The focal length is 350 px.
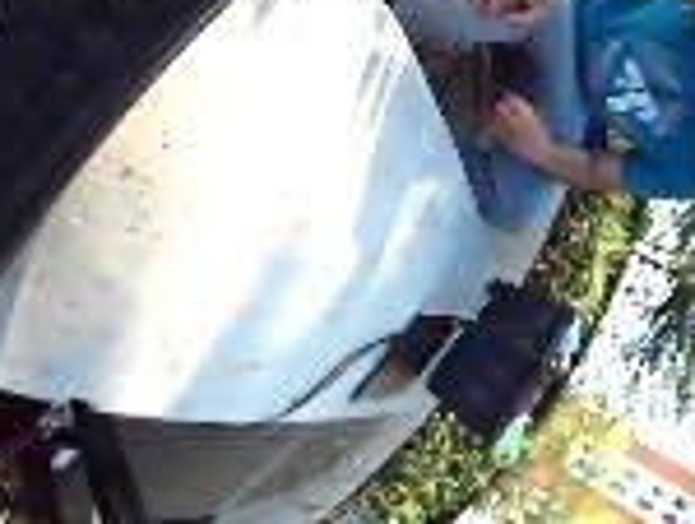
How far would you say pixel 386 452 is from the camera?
4.080 m

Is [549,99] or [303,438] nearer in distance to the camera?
[549,99]

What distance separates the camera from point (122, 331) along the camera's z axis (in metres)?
0.308

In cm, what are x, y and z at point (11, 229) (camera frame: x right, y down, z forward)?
(-12.0, -0.3, 9.0)

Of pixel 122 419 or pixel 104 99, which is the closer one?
pixel 104 99

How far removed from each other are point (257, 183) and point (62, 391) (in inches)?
12.28

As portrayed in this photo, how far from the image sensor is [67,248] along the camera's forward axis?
22.2 cm

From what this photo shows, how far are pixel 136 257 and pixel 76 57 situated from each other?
0.178m

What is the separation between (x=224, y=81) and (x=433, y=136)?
38.1cm

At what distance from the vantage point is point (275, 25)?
257mm

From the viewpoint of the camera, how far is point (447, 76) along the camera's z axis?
137.3 centimetres

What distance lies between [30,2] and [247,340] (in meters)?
0.427

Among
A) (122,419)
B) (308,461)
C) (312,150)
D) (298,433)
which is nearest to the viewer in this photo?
(312,150)

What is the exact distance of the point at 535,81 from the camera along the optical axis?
701 mm

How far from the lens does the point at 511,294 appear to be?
1.171 m

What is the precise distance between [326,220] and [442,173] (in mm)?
283

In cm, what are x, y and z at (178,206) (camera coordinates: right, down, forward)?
(-14.4, -4.3, 27.7)

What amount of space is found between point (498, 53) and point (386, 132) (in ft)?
1.721

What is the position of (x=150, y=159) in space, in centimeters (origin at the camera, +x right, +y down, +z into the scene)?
(-15.2, -7.4, 23.5)

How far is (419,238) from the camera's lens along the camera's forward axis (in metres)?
0.650

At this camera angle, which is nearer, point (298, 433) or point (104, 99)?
point (104, 99)

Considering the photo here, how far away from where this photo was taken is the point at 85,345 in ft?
0.942

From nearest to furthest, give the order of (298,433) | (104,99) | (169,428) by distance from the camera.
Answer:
(104,99)
(169,428)
(298,433)
